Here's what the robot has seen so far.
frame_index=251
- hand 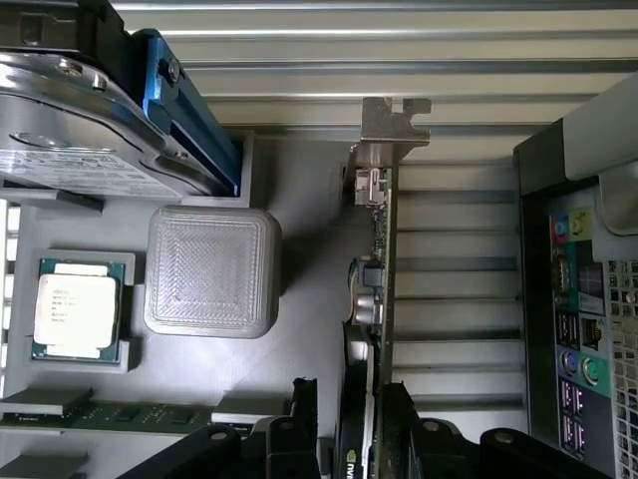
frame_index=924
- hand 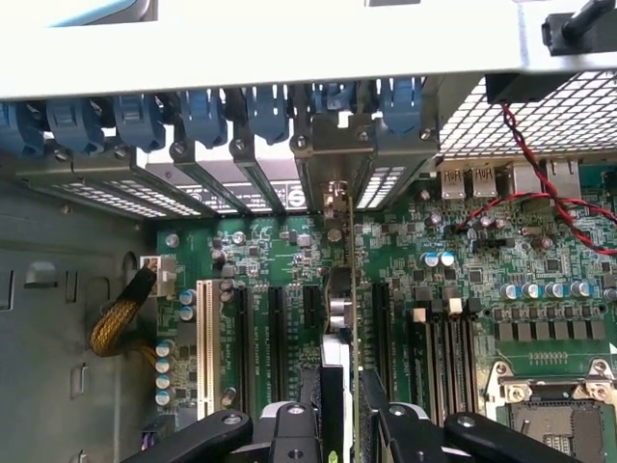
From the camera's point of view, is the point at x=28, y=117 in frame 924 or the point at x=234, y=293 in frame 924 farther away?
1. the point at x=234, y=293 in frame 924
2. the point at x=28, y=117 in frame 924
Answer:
1.
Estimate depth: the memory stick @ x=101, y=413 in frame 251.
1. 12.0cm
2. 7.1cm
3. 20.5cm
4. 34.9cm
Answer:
3.
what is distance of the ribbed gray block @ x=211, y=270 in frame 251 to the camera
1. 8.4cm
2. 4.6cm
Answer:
1.
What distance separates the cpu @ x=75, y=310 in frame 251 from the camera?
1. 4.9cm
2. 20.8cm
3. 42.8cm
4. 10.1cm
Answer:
2.
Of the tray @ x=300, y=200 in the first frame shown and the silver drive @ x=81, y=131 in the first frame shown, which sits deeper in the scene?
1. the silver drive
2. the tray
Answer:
2.
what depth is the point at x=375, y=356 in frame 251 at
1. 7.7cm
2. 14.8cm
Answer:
2.
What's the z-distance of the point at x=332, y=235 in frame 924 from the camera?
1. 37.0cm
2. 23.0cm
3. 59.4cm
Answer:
2.
